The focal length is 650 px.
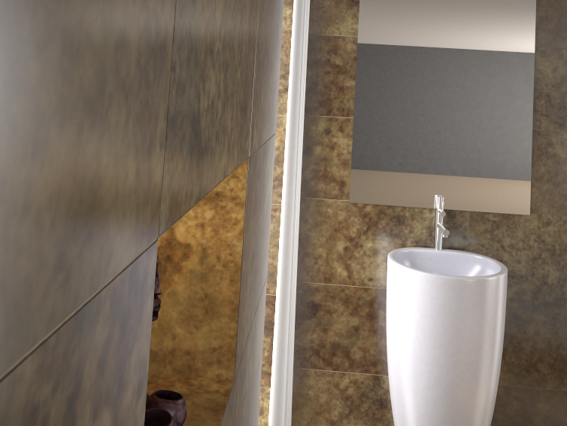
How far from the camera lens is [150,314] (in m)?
0.52

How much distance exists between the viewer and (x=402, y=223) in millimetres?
2910

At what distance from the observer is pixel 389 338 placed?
2.72 metres

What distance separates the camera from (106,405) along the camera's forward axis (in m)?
0.44

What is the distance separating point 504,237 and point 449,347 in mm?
618

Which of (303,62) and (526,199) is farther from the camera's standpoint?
(526,199)

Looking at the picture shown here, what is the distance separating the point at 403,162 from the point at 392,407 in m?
0.94

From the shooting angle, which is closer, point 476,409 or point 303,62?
point 303,62

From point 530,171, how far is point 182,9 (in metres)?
2.58

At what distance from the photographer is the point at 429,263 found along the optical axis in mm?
2869

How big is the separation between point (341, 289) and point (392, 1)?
4.14ft

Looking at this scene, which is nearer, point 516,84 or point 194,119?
point 194,119

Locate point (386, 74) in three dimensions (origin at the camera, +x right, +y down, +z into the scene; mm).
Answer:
(452, -586, 2786)

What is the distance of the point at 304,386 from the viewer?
10.0ft

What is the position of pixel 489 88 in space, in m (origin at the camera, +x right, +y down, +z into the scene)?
(0.89, -0.52, 2.77)

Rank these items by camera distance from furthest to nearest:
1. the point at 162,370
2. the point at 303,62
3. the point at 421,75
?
the point at 421,75 > the point at 303,62 > the point at 162,370

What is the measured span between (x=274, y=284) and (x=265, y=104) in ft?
5.09

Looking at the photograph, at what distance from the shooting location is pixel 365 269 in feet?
9.69

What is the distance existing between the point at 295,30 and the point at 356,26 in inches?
42.9

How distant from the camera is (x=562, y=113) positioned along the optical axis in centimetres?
278

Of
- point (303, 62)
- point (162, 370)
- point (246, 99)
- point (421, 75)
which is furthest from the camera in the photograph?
point (421, 75)

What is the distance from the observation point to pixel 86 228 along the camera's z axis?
36cm

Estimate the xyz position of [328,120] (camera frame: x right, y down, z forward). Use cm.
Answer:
(20, -40, 285)
